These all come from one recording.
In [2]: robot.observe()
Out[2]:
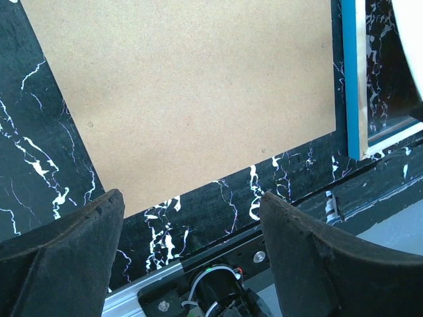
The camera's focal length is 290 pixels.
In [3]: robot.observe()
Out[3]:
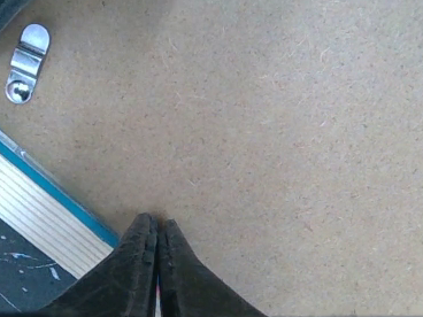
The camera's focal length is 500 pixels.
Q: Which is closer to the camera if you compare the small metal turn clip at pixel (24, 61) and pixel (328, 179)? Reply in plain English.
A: The small metal turn clip at pixel (24, 61), I think.
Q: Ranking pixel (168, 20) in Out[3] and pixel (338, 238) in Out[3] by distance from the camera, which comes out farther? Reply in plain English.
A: pixel (338, 238) in Out[3]
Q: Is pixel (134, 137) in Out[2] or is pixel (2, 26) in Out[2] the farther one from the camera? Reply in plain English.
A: pixel (134, 137) in Out[2]
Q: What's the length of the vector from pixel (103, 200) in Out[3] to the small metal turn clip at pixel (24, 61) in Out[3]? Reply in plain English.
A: It's about 4.6 cm.
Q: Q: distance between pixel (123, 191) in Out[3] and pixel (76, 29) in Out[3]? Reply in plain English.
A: I'd say 4.8 cm.
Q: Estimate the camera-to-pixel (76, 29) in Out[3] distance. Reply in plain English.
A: Its depth is about 13.3 cm.
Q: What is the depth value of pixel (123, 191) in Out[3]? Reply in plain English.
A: 14.7 cm.
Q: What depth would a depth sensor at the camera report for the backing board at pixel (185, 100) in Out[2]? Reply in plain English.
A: 29.9 cm.
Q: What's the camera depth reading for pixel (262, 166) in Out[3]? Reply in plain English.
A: The camera is 15.1 cm from pixel (262, 166) in Out[3].
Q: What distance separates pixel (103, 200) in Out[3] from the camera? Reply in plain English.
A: 14.6 cm.
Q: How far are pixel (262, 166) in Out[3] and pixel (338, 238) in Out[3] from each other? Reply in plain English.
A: It's about 3.5 cm.
